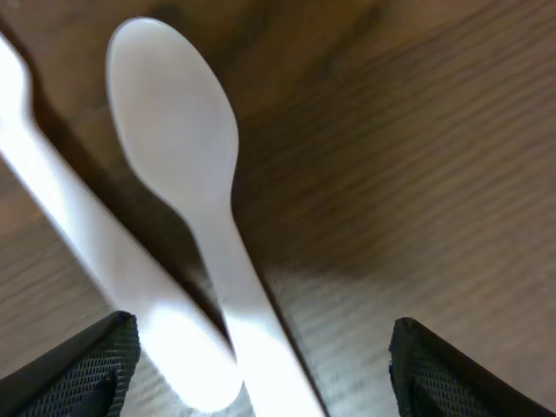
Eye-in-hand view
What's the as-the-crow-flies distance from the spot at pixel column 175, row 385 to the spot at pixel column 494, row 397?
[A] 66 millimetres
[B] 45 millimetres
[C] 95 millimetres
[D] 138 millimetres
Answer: [C]
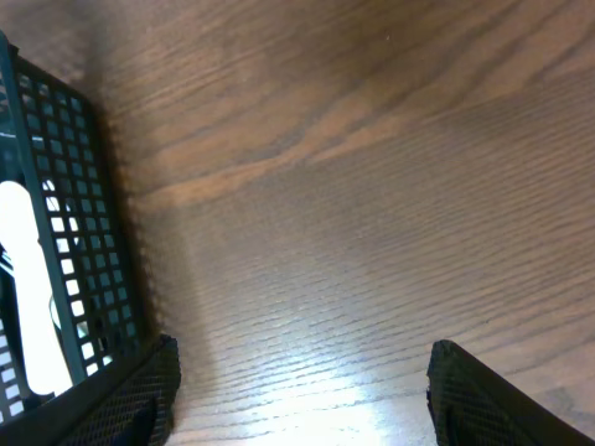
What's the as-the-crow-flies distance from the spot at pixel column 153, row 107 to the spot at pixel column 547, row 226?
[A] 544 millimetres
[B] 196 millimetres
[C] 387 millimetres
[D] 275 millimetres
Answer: [D]
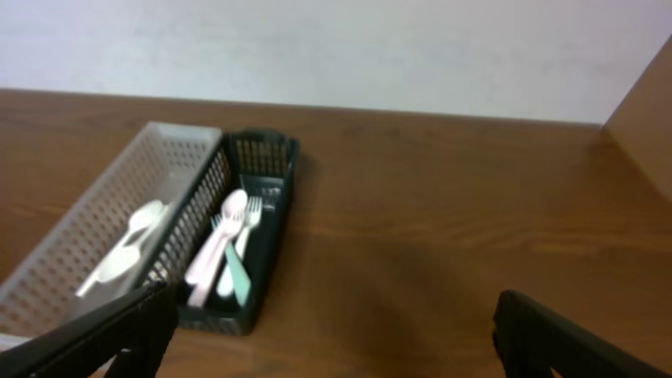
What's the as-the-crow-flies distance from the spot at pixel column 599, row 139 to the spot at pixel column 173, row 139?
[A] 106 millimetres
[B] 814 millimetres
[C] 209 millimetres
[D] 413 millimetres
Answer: [B]
